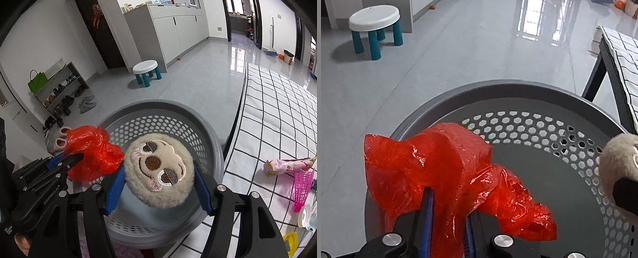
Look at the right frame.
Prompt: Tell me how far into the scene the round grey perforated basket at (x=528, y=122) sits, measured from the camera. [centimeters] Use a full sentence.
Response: The round grey perforated basket at (x=528, y=122) appears at a camera distance of 28.9 cm.

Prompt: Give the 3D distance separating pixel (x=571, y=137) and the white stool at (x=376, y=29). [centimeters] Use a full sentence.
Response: From pixel (x=571, y=137) to the white stool at (x=376, y=29) it is 99.9 cm.

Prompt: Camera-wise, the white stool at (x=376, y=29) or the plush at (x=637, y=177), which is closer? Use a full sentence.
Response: Of the white stool at (x=376, y=29) and the plush at (x=637, y=177), nearest the camera position is the plush.

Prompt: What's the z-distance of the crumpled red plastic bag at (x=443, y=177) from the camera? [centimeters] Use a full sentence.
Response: The image puts the crumpled red plastic bag at (x=443, y=177) at a depth of 10.1 cm.

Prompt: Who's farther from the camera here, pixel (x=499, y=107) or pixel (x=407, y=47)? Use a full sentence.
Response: Of the two, pixel (x=499, y=107) and pixel (x=407, y=47), the farther is pixel (x=407, y=47).

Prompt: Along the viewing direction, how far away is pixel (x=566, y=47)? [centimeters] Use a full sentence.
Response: The range from the camera to pixel (x=566, y=47) is 138.3 cm.

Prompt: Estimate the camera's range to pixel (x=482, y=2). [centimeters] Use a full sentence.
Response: From where the picture was taken, pixel (x=482, y=2) is about 173.8 cm away.

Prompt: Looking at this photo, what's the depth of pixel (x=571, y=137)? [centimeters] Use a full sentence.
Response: From the viewpoint of this photo, pixel (x=571, y=137) is 28.0 cm away.

